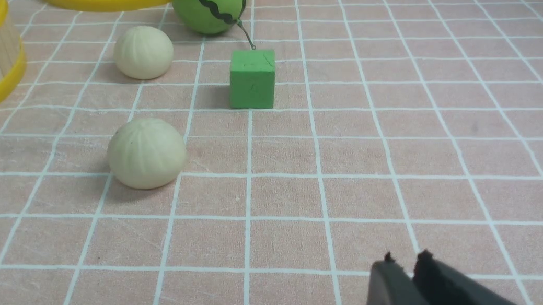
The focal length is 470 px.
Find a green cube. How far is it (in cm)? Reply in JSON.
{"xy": [253, 62], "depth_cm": 38.6}
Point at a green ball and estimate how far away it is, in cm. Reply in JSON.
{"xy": [209, 4], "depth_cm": 45.0}
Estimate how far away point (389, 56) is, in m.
0.450
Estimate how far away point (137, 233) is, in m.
0.302
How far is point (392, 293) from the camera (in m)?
0.094
